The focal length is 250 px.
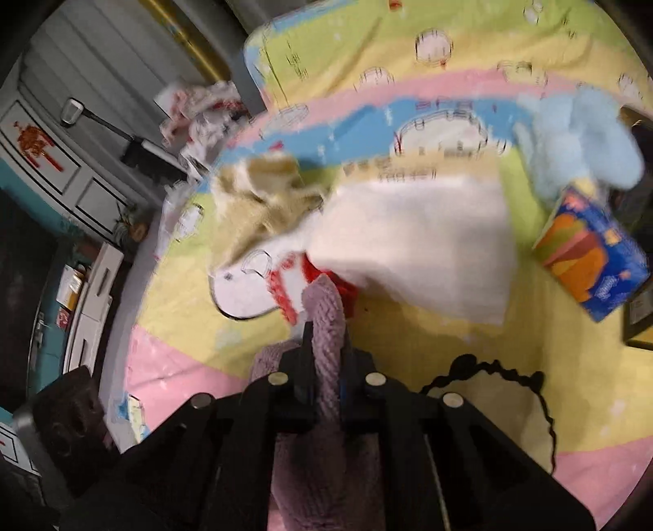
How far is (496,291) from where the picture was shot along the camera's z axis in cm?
10.1

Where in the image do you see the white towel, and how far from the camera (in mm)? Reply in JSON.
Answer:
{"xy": [425, 245], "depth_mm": 118}

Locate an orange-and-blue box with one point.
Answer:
(592, 266)

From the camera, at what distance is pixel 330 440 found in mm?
69

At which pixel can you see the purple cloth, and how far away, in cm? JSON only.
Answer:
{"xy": [327, 315], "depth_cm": 10.3}

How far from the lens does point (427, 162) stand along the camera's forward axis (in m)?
0.141

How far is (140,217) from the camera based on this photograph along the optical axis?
1.753m

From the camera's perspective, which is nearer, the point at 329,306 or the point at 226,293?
the point at 329,306

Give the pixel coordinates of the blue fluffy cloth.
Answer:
(580, 139)

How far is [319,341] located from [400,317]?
8.2cm

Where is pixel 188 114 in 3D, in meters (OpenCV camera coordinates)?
(-0.362, -0.395, 0.487)

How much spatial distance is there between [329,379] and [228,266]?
221 mm

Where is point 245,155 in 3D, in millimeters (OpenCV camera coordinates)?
(-141, -193, 385)

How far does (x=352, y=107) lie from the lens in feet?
1.057

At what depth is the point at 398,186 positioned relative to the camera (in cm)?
14.1

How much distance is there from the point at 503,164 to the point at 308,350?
0.217 meters

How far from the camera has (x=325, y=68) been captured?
37.8 centimetres

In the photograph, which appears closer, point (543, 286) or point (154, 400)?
point (543, 286)

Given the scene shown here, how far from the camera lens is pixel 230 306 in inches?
9.34

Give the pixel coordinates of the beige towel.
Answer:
(261, 196)

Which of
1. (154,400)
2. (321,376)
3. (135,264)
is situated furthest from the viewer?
(135,264)

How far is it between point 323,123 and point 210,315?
30.2cm
